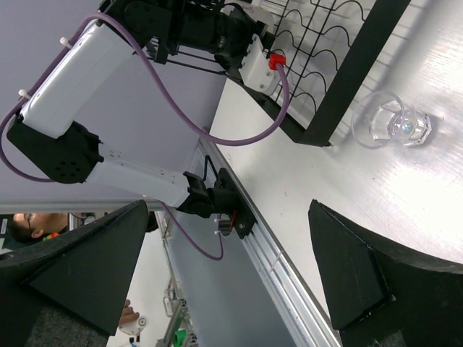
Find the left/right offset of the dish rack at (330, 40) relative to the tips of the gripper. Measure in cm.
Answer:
15.5 to the right
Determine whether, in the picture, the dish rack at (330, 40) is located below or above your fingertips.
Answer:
above
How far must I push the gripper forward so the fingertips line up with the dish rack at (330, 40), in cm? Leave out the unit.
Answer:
38.4
